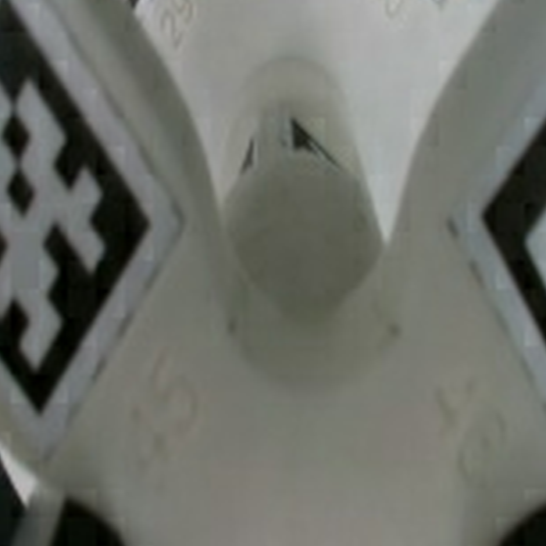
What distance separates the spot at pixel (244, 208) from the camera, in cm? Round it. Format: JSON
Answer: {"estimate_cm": 11}
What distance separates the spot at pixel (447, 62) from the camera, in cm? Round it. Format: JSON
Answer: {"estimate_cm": 16}
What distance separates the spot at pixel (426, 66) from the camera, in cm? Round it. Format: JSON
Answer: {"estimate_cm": 16}
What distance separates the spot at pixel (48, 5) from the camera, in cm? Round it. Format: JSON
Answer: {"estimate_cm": 5}
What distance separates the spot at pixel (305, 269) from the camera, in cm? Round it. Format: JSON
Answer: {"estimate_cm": 10}
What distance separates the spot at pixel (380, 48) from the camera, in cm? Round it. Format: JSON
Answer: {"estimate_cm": 16}
